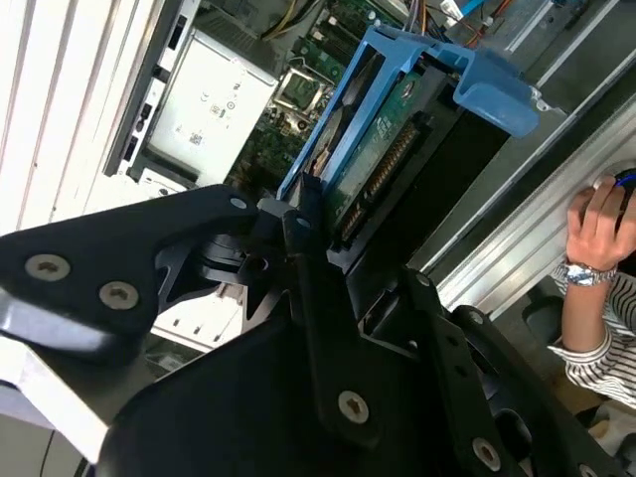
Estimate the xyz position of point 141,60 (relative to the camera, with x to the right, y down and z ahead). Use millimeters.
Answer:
(-140, -142, 314)

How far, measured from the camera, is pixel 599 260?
586 millimetres

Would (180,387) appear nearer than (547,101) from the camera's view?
Yes

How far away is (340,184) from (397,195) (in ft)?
0.107

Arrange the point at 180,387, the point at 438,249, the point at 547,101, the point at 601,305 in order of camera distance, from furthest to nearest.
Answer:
the point at 601,305
the point at 438,249
the point at 547,101
the point at 180,387

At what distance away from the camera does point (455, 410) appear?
7.2 centimetres

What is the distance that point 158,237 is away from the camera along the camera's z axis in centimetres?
8.5

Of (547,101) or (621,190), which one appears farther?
(621,190)

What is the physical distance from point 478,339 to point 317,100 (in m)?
0.420

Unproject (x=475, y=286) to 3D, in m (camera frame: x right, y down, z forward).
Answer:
(0.277, 0.087, 0.682)

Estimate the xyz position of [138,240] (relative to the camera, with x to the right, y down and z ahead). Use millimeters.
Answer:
(-37, 1, 82)

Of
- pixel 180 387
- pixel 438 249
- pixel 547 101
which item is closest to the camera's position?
pixel 180 387

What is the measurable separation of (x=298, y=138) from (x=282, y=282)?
17.15 inches

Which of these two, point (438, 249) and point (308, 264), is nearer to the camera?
point (308, 264)

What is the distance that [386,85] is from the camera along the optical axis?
140 mm

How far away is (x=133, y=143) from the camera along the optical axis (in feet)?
1.161

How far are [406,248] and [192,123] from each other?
0.287 meters

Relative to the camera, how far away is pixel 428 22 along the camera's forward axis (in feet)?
1.292

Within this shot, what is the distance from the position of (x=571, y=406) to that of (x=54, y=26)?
2620 millimetres

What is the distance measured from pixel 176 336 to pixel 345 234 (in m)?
0.689

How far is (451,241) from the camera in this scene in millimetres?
417

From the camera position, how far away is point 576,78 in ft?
1.313

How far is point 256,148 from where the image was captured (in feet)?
1.696
